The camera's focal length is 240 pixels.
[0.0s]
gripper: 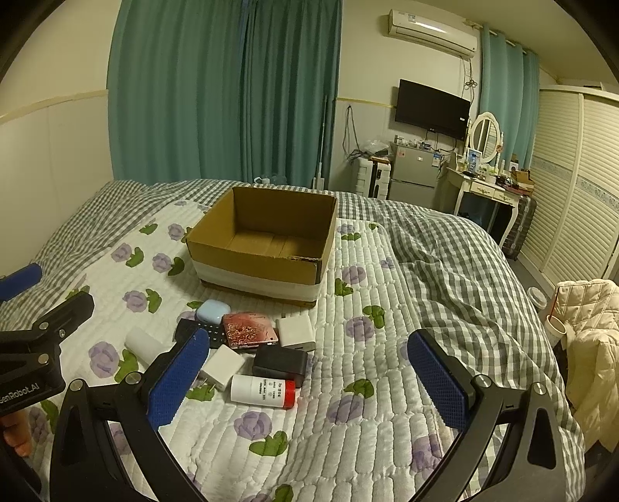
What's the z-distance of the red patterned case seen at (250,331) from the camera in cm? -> About 31.5 centimetres
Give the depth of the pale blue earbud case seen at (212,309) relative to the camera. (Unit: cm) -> About 34.0 centimetres
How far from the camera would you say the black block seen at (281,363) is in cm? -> About 26.7 centimetres
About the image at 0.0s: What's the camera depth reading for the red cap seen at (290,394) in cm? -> About 23.7 centimetres
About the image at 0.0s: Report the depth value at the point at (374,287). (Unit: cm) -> About 38.2 centimetres
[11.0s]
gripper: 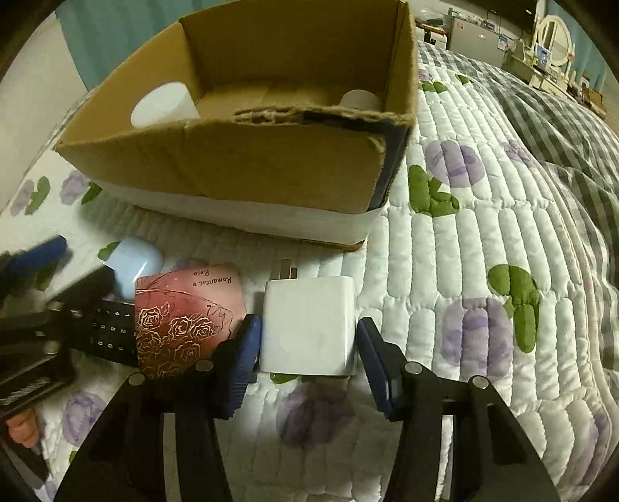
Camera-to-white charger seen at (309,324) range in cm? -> About 10.5 centimetres
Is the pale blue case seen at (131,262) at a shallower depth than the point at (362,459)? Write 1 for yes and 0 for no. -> 0
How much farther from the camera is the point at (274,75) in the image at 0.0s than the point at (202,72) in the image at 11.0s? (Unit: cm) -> 158.2 centimetres
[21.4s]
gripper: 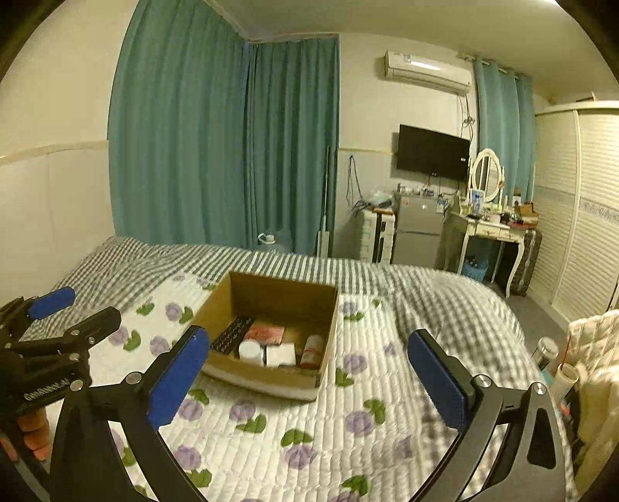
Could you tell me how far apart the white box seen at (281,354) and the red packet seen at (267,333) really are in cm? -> About 5.9 centimetres
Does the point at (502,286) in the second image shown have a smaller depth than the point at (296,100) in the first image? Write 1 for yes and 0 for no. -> 1
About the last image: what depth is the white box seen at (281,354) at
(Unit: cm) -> About 38.2 centimetres
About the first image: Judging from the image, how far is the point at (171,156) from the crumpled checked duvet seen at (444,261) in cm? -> About 152.1 centimetres
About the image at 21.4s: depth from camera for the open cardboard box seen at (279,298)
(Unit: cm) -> About 46.2 centimetres
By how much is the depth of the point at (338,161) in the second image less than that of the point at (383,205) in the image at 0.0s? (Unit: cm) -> 60.8 centimetres
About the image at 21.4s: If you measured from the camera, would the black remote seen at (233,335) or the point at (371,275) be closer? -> The black remote seen at (233,335)
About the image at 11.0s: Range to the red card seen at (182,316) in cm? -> About 11.6 centimetres
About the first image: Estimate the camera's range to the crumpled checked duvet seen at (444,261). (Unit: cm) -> About 36.9 centimetres
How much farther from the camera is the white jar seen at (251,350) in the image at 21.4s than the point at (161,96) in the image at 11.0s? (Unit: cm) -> 23.6 centimetres
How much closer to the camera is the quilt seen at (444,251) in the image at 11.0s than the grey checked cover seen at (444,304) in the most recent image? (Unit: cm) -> 28.9 centimetres
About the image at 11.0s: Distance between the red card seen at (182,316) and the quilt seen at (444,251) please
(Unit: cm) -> About 15.3 centimetres
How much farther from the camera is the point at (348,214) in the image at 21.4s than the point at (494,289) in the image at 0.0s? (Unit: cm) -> 192.3 centimetres
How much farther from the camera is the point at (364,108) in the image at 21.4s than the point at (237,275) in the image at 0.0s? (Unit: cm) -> 149.0 centimetres
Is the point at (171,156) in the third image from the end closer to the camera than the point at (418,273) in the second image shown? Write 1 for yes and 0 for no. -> 0
